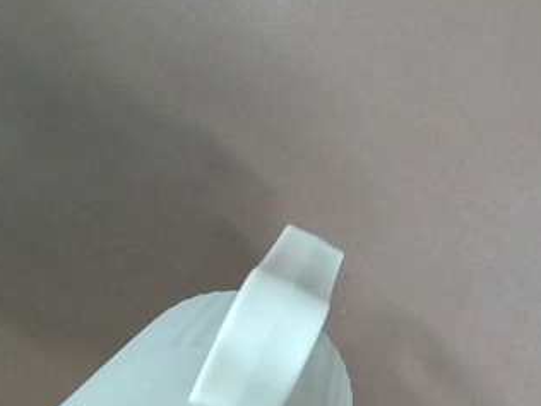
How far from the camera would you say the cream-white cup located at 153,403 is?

about 13.5 cm

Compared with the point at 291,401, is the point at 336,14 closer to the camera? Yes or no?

no

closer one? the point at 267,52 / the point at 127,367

the point at 127,367

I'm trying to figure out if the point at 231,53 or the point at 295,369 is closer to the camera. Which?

the point at 295,369

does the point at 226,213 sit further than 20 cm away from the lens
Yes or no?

yes

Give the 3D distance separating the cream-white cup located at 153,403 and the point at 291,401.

about 3.4 cm

